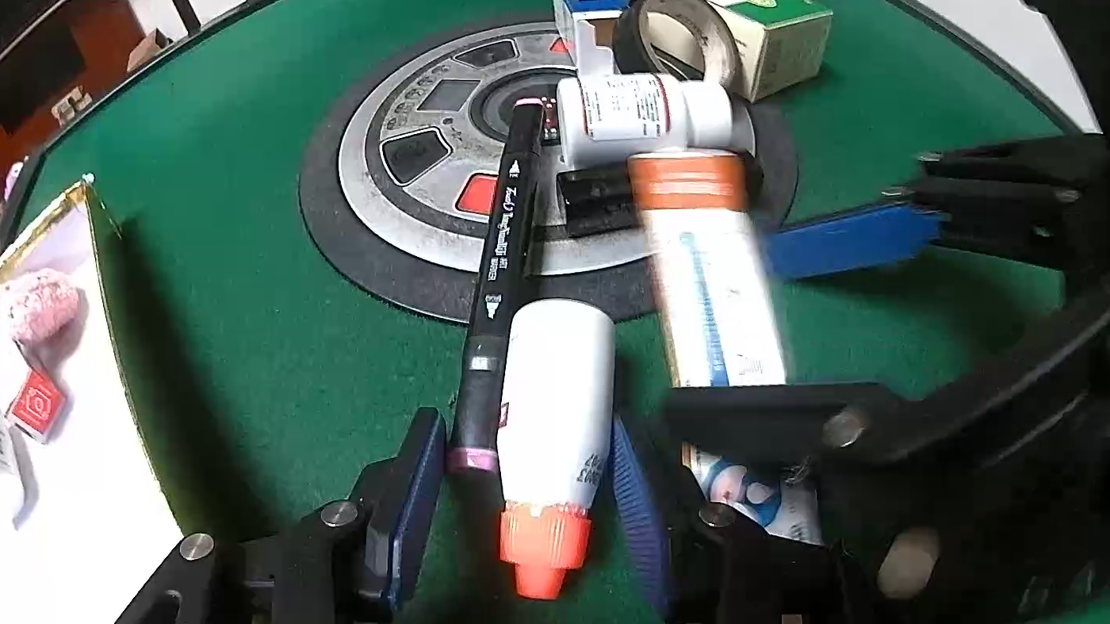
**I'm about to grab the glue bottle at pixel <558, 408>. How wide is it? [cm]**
2.5 cm

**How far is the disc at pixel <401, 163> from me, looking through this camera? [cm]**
20.0 cm

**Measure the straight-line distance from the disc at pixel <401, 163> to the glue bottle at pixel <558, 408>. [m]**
0.141 m

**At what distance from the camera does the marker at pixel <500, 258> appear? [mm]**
144 mm

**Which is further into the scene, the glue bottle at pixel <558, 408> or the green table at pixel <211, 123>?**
the green table

